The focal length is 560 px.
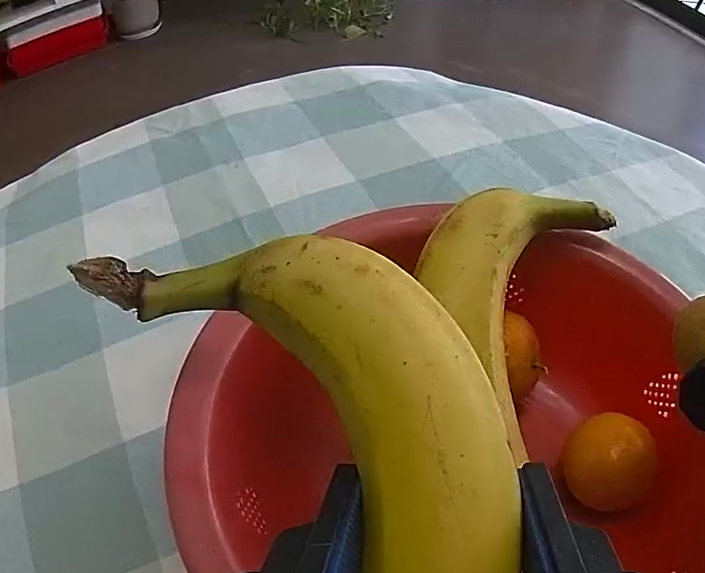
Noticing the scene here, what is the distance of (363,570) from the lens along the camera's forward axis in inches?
3.85

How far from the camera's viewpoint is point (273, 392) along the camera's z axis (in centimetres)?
19.9

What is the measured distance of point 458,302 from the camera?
182 mm

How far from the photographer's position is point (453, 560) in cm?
9.1

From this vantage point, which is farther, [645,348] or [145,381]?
[145,381]

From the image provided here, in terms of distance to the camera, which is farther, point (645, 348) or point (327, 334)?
point (645, 348)

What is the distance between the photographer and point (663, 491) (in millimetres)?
175

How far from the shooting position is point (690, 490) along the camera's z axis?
6.38 inches

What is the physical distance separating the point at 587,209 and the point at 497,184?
5.23 inches

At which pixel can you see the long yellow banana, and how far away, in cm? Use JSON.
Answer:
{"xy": [403, 447], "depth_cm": 10.4}

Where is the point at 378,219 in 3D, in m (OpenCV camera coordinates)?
(0.010, -0.027, 0.226)

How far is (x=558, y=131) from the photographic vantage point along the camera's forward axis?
0.377m

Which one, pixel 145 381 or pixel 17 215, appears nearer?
pixel 145 381

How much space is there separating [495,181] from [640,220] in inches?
3.71

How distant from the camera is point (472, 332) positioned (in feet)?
0.582

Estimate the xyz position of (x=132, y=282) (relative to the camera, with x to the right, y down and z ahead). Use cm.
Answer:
(-6.2, -0.2, 15.0)

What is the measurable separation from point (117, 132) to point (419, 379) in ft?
1.175

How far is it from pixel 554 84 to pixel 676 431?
151.8cm
